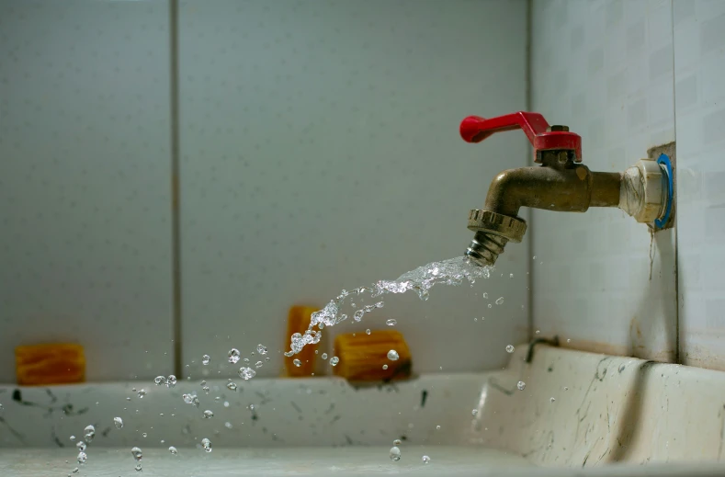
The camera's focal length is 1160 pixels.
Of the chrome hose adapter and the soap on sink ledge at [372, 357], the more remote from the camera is the soap on sink ledge.
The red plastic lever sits 0.647m from the camera.
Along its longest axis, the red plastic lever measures 0.068m.
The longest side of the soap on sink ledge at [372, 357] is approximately 0.053m.
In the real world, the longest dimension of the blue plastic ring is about 0.039m.
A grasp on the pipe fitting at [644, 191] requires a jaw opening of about 0.034m.
